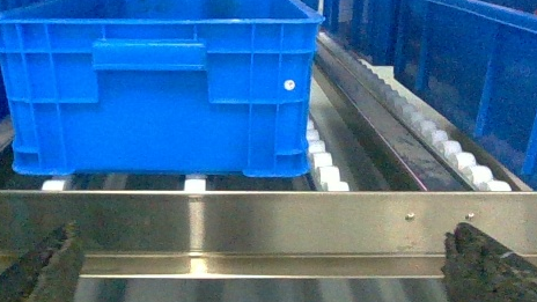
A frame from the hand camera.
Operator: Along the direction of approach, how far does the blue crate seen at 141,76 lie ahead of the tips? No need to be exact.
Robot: roughly 13 inches
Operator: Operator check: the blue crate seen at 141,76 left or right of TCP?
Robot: left
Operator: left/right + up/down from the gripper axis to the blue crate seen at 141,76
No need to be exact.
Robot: left 3 inches and down 4 inches
